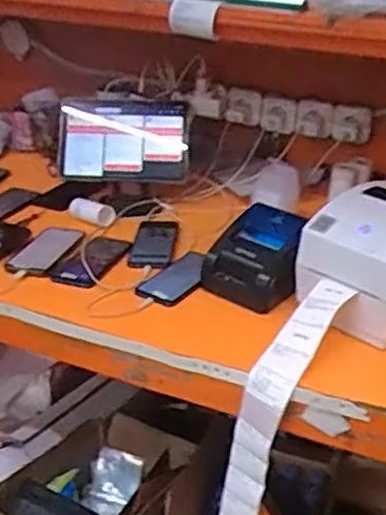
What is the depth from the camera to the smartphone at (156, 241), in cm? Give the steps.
Opposite edges: (130, 248), (175, 248)
True size across the view: about 8.2 cm
Apparent size = 175 - 130 = 45 px
Focal length: about 660 px
Distance = focal length * true size / apparent size = 660 * 8.2 / 45 = 120.3 cm
